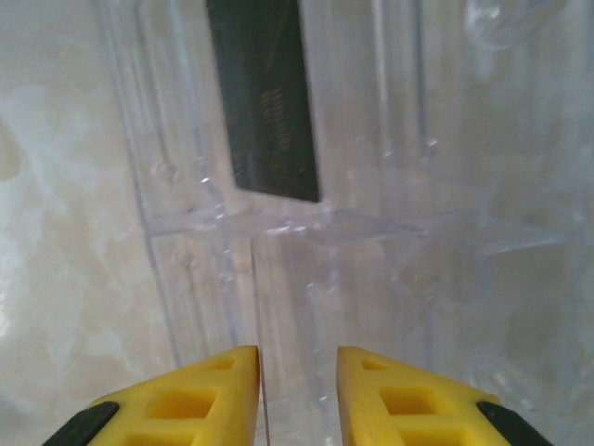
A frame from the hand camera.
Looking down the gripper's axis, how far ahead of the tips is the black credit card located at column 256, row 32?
I'd say 3.2 cm.
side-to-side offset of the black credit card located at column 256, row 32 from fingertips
1.0 cm left, roughly.
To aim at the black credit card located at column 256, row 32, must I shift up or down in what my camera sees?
Nudge it up.
